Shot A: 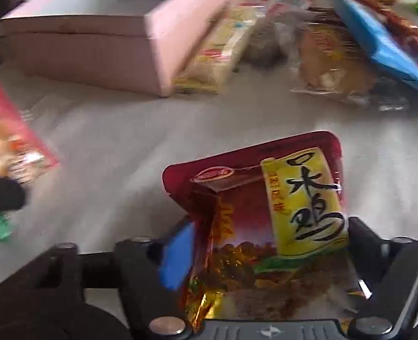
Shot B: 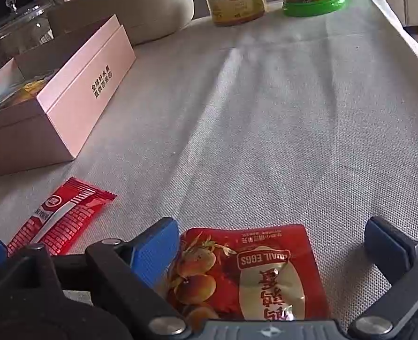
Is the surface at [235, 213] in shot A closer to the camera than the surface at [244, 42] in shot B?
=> Yes
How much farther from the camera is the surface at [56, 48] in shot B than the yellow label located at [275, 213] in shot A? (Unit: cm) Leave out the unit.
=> 30.1
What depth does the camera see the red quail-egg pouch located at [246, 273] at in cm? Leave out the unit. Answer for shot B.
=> 14.2
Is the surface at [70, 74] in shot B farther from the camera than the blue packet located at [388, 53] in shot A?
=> Yes
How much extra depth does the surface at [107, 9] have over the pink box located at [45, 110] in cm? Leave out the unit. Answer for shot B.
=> 18.9
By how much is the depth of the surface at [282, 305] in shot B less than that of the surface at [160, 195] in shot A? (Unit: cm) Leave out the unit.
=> 7.3
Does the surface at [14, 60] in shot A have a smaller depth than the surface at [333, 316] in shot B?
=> No
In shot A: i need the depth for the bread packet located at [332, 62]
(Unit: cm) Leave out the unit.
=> 22.5
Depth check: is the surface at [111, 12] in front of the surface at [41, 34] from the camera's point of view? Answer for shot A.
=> No
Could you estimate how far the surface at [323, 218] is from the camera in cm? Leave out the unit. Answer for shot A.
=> 12.7
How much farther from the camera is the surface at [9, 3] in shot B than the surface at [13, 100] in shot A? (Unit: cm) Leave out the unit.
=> 42.6
